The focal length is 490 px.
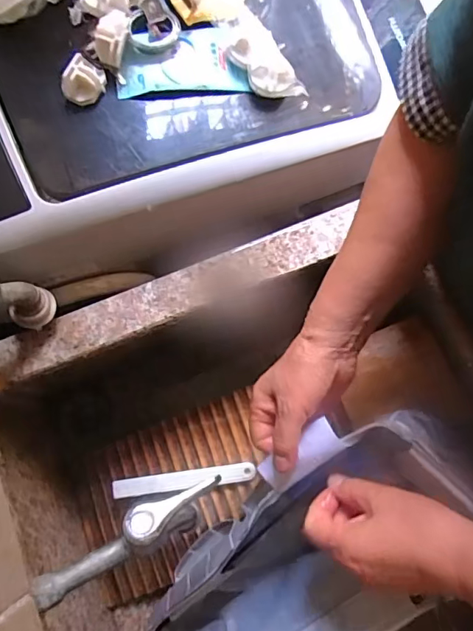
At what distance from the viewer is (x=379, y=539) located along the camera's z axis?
341mm

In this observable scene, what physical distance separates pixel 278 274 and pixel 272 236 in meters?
0.04

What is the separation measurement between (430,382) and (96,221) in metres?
0.38

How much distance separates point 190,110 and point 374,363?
322 millimetres

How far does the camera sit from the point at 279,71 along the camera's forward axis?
1.331ft

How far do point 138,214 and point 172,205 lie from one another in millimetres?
31

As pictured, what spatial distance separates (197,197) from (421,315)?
27.8 centimetres

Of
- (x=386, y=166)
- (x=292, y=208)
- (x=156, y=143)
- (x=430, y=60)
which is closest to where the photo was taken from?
(x=430, y=60)

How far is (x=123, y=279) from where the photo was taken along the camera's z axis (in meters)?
0.48

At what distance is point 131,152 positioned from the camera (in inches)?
15.83

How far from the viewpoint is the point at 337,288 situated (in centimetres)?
38.5

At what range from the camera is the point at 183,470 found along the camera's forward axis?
567 mm

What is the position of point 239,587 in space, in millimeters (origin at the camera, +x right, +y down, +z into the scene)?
(4, 300, 538)

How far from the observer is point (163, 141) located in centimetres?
40.6

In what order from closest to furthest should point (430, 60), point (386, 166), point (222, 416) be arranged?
point (430, 60) < point (386, 166) < point (222, 416)

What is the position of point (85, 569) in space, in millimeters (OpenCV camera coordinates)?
(-103, 173, 332)

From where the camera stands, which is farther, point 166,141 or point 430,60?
point 166,141

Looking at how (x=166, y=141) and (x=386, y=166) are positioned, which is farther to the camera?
(x=166, y=141)

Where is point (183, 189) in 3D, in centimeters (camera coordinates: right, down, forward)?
(-4.5, -10.6, 41.0)

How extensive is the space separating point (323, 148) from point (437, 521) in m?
0.31

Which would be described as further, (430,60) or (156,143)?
(156,143)

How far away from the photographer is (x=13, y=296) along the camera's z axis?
38.2cm

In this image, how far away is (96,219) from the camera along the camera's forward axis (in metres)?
0.40
